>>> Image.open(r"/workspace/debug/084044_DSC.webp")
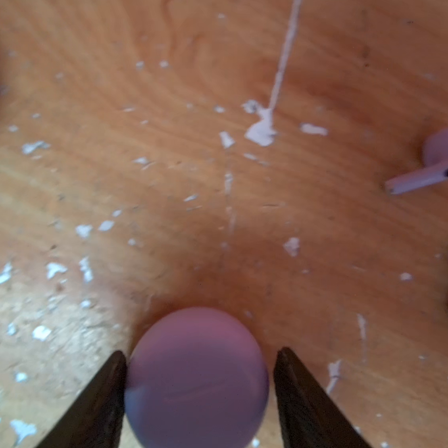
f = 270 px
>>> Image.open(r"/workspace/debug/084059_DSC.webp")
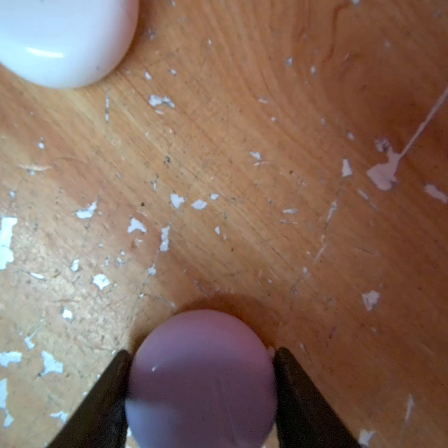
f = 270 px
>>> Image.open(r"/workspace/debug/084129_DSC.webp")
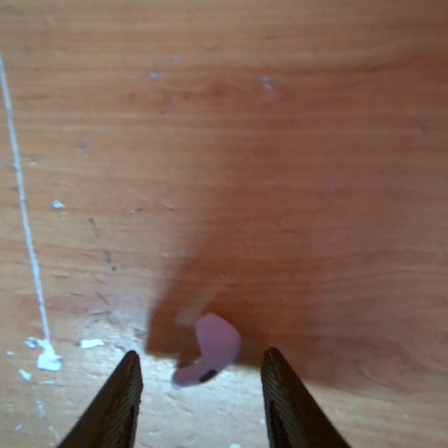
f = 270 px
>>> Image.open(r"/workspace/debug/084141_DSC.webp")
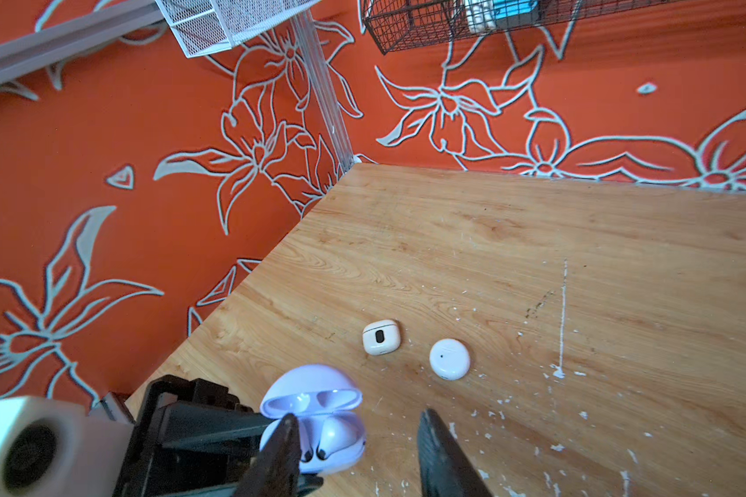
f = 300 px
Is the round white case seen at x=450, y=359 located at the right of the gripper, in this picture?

yes

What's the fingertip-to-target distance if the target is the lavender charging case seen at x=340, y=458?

53 millimeters

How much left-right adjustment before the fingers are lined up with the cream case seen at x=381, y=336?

34 millimeters to the right

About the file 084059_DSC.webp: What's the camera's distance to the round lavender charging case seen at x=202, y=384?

80 millimeters

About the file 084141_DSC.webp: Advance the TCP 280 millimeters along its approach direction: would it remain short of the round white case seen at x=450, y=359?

no

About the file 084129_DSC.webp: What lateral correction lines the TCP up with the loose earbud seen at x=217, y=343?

6 millimeters to the right

